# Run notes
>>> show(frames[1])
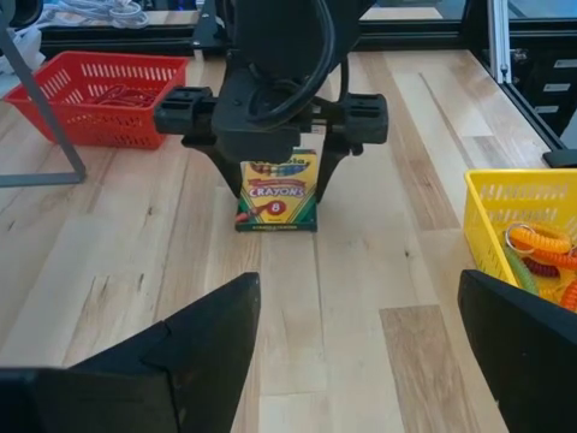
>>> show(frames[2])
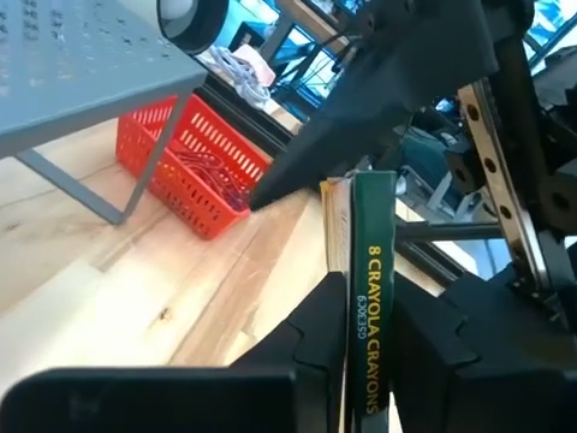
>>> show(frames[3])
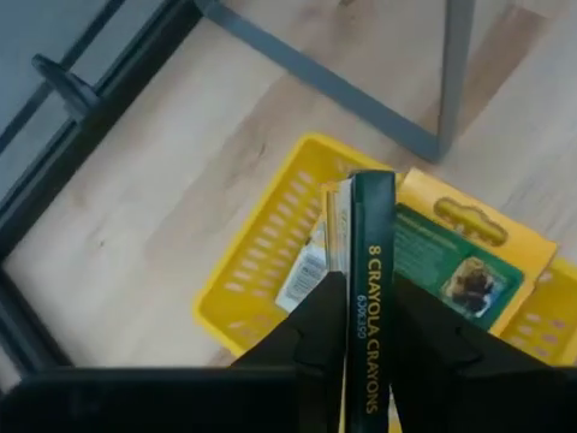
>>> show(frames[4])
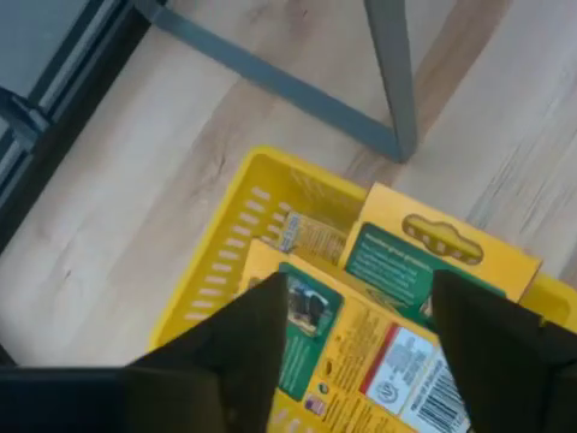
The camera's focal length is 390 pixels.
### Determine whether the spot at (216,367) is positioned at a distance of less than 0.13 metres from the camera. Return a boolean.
true

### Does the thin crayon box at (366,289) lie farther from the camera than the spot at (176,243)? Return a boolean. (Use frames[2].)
false

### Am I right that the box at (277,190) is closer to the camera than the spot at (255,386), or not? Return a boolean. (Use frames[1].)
false

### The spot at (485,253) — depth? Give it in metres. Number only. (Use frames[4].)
0.138

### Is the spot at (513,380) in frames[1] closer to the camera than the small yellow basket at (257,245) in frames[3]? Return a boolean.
true

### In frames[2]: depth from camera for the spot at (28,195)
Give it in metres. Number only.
0.314

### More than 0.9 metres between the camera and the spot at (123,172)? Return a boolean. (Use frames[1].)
false

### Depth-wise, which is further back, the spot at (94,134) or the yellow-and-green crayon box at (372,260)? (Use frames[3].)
spot at (94,134)

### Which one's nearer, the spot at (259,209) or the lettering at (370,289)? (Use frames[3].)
lettering at (370,289)

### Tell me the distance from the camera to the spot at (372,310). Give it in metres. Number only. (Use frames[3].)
0.082

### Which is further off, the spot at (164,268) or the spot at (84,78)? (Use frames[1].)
spot at (84,78)

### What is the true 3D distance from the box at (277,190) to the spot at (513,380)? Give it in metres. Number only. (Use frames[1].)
0.301

